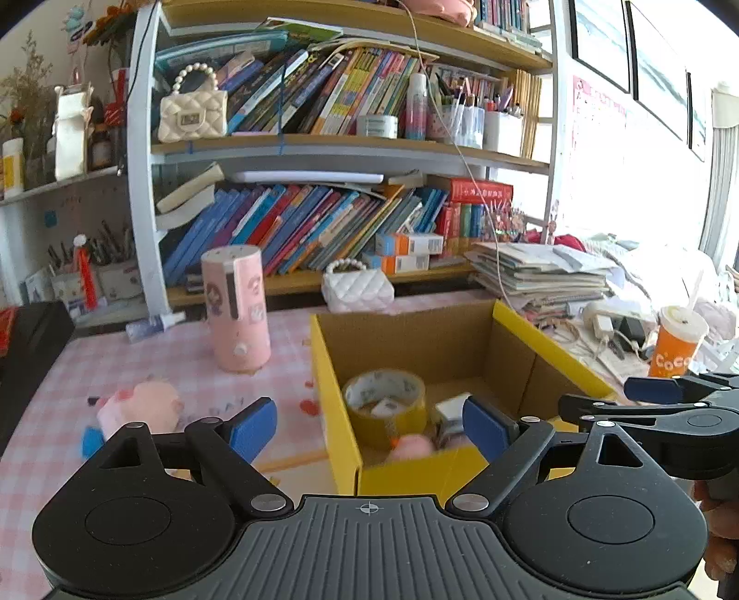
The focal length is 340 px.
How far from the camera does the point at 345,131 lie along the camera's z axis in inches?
25.22

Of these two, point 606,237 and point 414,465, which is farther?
point 606,237

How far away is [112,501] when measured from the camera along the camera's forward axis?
0.05 meters

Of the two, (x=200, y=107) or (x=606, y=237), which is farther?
(x=606, y=237)

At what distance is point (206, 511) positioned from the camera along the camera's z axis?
5.3 cm

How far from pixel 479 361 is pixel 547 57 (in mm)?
835

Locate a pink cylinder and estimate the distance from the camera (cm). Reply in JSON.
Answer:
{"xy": [236, 314], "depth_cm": 42.3}

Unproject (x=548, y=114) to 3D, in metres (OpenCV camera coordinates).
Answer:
(0.497, -0.577, 0.755)

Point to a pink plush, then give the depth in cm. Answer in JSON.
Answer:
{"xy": [139, 406], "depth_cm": 27.9}

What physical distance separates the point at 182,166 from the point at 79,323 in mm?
442

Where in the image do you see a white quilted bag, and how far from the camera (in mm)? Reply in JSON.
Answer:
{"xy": [358, 286], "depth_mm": 646}

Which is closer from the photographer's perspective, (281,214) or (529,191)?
(281,214)

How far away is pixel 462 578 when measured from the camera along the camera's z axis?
0.04 metres

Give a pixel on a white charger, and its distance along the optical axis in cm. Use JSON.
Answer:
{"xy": [451, 409], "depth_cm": 37.4}

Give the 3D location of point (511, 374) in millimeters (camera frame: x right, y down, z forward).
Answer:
(177, 70, 409)

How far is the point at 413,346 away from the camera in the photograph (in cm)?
42.3

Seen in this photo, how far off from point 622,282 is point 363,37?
32.46 inches

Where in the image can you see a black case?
[28,342]

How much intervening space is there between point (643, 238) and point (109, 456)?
225.2 centimetres

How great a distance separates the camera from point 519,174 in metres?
1.06

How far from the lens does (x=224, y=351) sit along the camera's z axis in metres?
0.45

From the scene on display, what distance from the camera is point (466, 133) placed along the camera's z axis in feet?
2.13

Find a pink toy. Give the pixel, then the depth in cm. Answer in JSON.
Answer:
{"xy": [414, 446], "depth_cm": 30.3}
